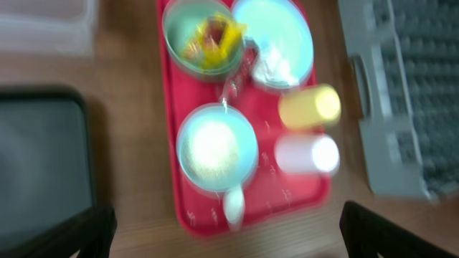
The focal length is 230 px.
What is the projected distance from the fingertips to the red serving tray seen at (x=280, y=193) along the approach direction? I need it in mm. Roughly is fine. 250 millimetres.
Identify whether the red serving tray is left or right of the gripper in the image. Right.
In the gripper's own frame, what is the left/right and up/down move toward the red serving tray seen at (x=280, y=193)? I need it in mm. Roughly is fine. Right by 89 millimetres, down by 209 millimetres.
